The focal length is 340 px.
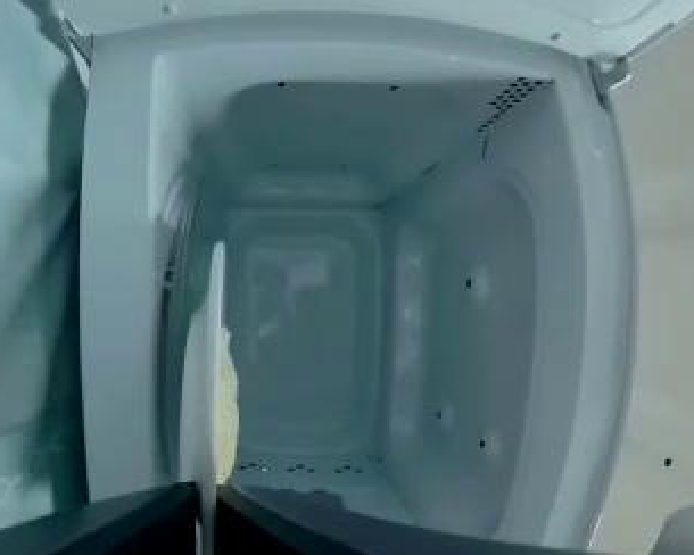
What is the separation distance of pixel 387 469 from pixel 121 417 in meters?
0.29

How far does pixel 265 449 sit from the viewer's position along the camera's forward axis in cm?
32.6

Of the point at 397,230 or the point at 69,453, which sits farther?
the point at 397,230

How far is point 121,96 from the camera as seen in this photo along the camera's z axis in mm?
101

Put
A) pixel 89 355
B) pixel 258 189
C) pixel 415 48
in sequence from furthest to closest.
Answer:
pixel 258 189 → pixel 415 48 → pixel 89 355

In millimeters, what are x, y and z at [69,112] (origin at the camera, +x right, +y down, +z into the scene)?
(-108, -76, 106)

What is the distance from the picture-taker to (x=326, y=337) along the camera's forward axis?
351mm

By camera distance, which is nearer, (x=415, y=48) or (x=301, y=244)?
(x=415, y=48)

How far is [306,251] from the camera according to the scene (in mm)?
349

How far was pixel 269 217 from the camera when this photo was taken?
1.115ft

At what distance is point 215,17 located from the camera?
0.342ft

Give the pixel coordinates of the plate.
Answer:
(215, 383)

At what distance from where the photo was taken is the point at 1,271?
7.6 centimetres

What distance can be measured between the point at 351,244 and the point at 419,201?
0.09 meters

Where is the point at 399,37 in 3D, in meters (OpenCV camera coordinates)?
(0.025, -0.089, 0.125)

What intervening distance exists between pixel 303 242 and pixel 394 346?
0.442 ft

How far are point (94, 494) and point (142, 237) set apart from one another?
0.10 metres

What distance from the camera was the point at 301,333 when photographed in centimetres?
34.5
